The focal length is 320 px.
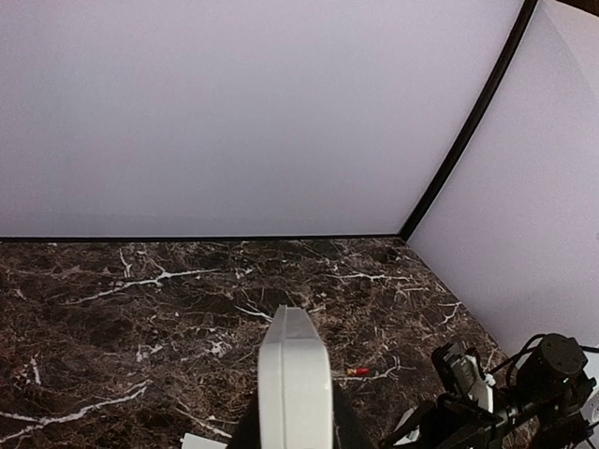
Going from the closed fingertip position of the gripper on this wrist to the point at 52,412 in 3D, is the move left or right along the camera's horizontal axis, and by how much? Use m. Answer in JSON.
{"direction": "left", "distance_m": 0.284}

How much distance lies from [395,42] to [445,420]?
0.660 m

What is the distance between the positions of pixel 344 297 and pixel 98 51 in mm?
627

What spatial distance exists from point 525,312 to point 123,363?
0.948 metres

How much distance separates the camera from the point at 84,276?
0.439 meters

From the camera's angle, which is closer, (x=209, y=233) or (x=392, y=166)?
(x=209, y=233)

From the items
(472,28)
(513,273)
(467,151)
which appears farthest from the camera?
(467,151)

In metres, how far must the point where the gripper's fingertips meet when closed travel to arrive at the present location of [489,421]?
0.264

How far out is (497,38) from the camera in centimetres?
68.1

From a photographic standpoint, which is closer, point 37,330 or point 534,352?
point 534,352

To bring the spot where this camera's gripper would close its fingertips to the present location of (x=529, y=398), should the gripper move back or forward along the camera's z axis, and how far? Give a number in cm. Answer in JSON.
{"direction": "forward", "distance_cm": 15.1}

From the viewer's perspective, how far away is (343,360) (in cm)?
51.4

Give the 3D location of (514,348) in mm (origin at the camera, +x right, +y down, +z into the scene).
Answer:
(643, 354, 727)

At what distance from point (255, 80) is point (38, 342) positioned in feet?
1.711

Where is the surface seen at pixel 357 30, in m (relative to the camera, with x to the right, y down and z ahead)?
(0.124, -0.366, 0.517)

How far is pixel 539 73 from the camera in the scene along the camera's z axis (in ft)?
2.144

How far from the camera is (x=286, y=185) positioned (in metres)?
0.691

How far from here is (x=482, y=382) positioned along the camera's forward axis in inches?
9.94

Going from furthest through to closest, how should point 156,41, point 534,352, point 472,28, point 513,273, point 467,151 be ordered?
point 467,151
point 513,273
point 472,28
point 156,41
point 534,352

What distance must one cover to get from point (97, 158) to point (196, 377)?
0.371 meters

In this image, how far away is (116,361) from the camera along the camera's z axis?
358mm

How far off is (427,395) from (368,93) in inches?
24.10

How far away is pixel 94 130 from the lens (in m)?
0.422

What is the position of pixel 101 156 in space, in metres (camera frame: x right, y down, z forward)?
(-0.310, -0.113, 0.453)

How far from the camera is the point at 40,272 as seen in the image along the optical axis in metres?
0.401

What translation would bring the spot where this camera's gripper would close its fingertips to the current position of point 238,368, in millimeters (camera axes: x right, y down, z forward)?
(-80, 152, 338)
